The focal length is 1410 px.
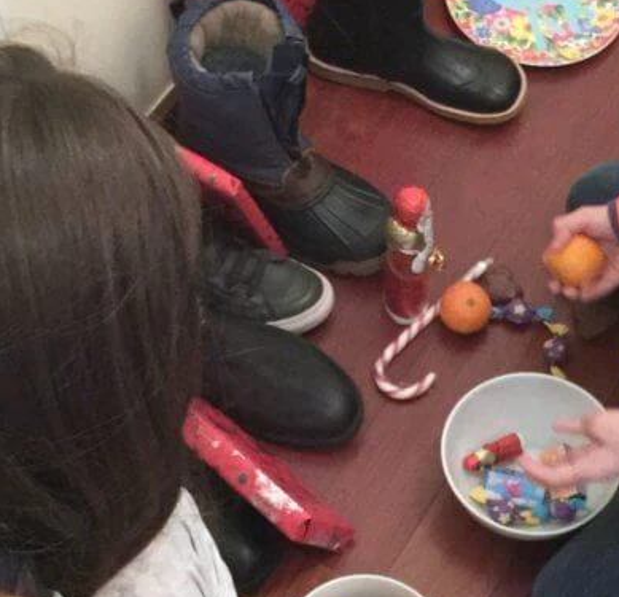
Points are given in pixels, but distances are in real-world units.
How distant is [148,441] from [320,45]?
102 centimetres

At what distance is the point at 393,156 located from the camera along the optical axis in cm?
164

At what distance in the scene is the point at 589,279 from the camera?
1.38 meters

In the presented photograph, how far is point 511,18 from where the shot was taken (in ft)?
5.67

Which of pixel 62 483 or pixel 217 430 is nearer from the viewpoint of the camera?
pixel 62 483

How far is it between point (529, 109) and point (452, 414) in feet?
1.55

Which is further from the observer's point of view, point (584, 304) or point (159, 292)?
point (584, 304)

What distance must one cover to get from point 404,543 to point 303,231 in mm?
343

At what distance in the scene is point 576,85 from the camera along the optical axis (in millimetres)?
1692

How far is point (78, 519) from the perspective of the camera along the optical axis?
2.40ft

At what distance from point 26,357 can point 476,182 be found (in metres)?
1.04

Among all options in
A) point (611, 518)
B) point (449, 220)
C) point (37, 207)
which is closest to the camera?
point (37, 207)

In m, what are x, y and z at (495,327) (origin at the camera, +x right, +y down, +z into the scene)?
(0.20, 0.03, 1.50)

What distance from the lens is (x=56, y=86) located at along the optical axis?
0.65m

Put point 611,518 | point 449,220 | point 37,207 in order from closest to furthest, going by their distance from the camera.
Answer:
1. point 37,207
2. point 611,518
3. point 449,220

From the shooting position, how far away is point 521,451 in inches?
54.7

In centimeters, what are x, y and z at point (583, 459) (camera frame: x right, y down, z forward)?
(23, 14, 119)

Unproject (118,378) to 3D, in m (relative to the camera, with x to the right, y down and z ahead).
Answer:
(-0.09, 0.04, 0.68)

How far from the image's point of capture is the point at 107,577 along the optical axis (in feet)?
2.60

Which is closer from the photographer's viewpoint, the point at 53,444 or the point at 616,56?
the point at 53,444

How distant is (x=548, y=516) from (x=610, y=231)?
0.28m

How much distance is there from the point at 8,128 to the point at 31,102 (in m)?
0.02

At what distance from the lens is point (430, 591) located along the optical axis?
4.46ft
